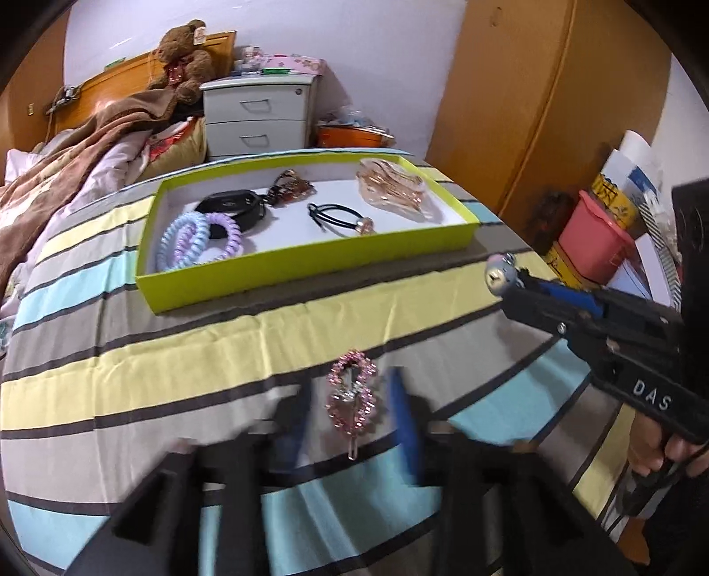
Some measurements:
Query: Of point (347,121) and point (556,342), which is a longer way from the camera?
Result: point (347,121)
Query: Between point (380,490) and point (331,509), what's the distance in cm?
Result: 2.5 cm
Query: Compute the depth of point (331,509) in camera coordinates. Answer in cm.
Result: 10.0 cm
Query: I want the one farther from the camera, point (552,452) or point (240,182).
Result: point (240,182)
Query: Determine the additional camera distance of point (325,115) over point (380,490). Answer in cm.
Result: 96.4 cm
